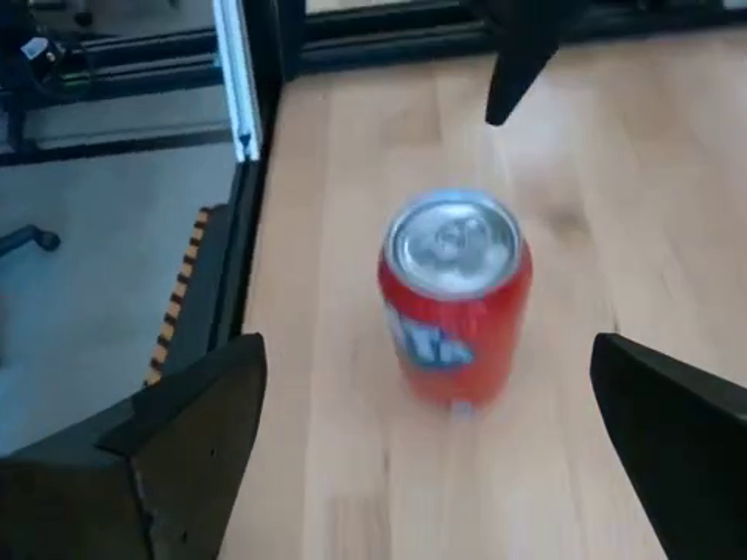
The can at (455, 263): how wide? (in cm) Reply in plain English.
6.0 cm wide.
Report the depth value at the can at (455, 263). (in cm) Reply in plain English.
Looks like 20.2 cm.
